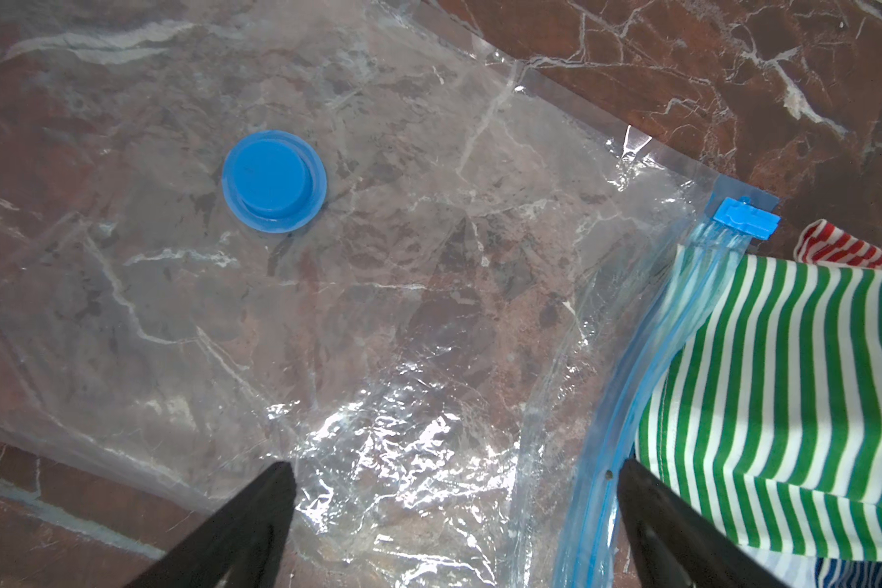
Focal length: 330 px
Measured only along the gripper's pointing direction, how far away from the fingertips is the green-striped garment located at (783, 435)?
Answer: 2.2 inches.
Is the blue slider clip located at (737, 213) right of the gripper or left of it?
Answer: Right.
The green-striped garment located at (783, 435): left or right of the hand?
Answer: Right.
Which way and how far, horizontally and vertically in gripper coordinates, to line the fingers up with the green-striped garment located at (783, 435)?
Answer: 6.6 inches right, 1.9 inches down.
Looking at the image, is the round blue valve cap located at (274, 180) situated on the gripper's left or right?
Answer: Left.
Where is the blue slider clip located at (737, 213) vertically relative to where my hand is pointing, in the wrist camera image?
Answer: 1.5 inches up.
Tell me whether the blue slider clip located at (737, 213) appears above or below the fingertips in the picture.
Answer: Above.
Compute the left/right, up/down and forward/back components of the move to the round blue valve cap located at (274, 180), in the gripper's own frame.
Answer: 3.7 inches left, 2.3 inches up, 4.5 inches forward.
